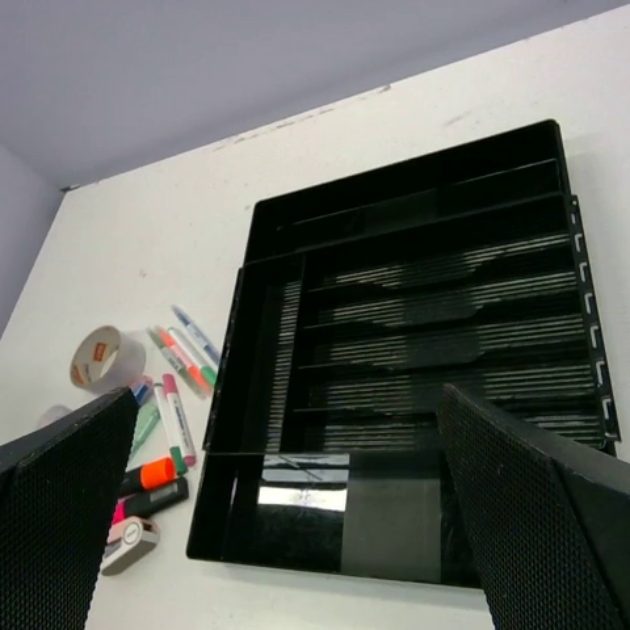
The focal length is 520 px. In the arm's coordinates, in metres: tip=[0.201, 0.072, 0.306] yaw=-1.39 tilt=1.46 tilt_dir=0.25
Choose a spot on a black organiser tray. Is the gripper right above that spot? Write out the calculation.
Black organiser tray: pixel (399, 281)
Going straight down, the gripper lands at: (498, 540)
Gap right in the image ≈ -0.044 m
Gap up in the image ≈ 0.240 m
Image right, in the arm's axes = (cos(yaw), sin(yaw)) = (cos(-1.39), sin(-1.39)) = (0.180, -0.984)
Image up, in the arm's axes = (-sin(yaw), cos(yaw)) = (0.984, 0.180)
Move = gap right * image right + gap up * image up = -0.044 * (0.180, -0.984) + 0.240 * (0.984, 0.180) = (0.228, 0.086) m
New position = tip + move = (0.201, 0.072) + (0.228, 0.086) = (0.429, 0.158) m
Distance to move = sqrt(0.228^2 + 0.086^2) = 0.244 m
Lined up (within 0.02 m)? 0.244 >= 0.02, so no
